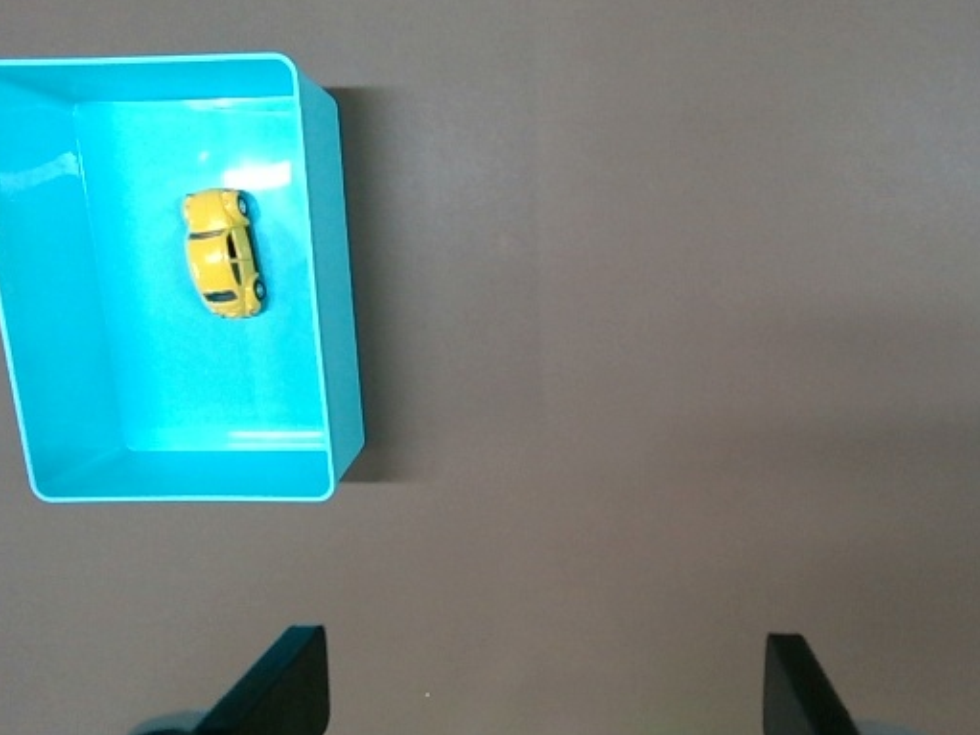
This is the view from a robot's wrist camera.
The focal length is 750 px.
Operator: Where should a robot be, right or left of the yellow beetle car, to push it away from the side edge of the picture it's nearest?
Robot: Left
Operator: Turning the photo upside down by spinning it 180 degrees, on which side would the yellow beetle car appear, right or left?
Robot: Right
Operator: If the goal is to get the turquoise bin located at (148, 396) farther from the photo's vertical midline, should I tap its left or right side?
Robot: Right
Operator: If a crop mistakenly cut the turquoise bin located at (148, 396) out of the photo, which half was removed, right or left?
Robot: Left
